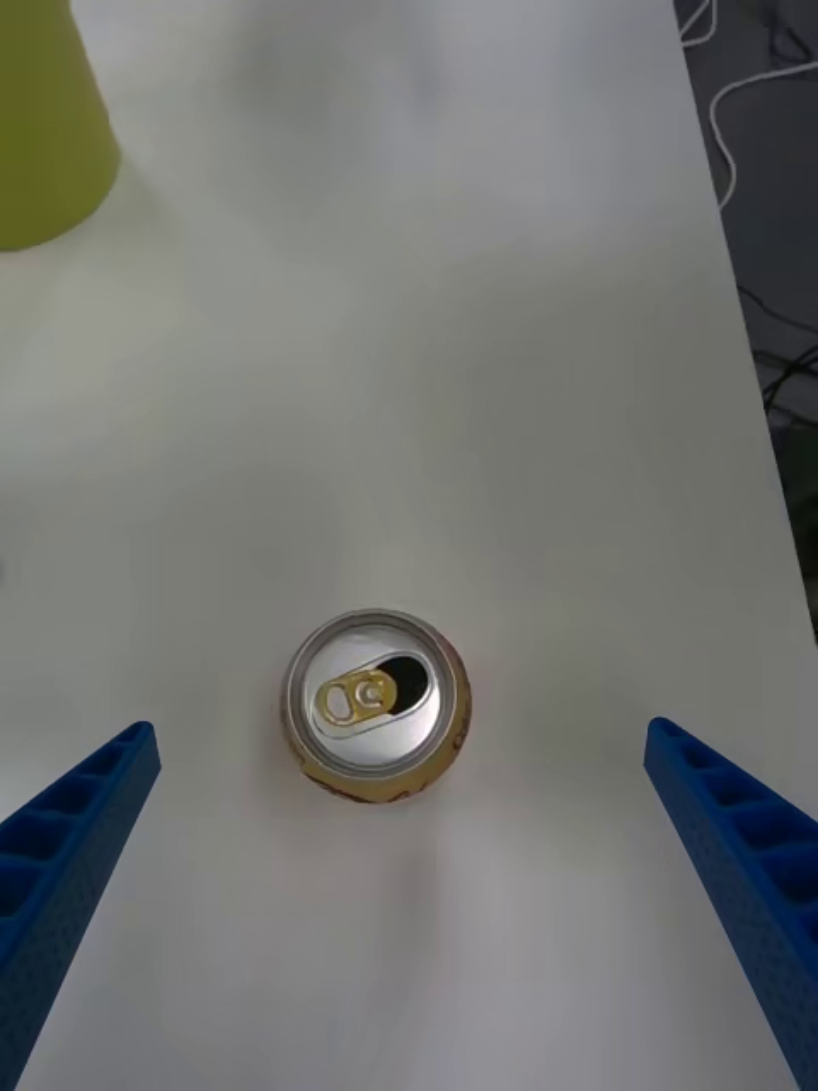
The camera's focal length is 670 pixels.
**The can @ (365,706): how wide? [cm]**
6.2 cm.

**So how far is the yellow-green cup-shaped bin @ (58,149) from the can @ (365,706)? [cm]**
43.4 cm.

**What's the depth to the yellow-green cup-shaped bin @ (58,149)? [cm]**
43.1 cm.

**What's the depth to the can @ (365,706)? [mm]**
215 mm.

